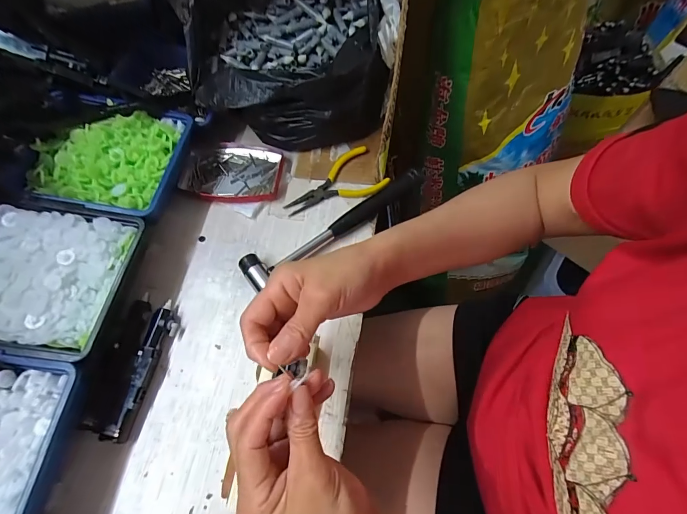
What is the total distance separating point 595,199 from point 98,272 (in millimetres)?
422

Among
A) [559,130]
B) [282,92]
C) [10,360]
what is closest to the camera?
[10,360]

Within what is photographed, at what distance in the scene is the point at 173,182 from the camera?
41.4cm

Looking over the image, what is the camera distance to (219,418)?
32.2 centimetres

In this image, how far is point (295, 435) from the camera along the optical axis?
0.700ft

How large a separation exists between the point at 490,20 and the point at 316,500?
1.659 ft

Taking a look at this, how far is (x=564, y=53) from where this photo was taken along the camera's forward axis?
507 millimetres

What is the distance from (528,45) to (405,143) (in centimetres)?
40.1

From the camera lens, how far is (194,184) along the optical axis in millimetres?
437

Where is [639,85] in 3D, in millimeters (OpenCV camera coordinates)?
(701, -406, 831)

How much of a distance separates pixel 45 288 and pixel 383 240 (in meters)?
0.315

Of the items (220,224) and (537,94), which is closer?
(220,224)

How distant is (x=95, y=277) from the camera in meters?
0.330

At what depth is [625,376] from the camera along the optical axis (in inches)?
8.33

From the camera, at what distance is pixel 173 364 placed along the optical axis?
345mm

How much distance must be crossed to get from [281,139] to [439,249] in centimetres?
26.1

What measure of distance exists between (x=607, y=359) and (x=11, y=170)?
0.557m

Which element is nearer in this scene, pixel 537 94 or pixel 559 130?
pixel 537 94

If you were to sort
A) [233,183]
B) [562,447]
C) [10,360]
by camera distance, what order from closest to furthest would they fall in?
[562,447]
[10,360]
[233,183]

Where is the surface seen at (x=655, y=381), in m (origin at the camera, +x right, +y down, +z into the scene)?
(0.175, 0.070, 0.197)

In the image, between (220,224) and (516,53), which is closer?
(220,224)

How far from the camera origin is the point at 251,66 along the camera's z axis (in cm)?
44.5

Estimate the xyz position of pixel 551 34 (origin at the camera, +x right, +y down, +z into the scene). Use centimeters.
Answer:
(27.9, -29.9, 47.0)
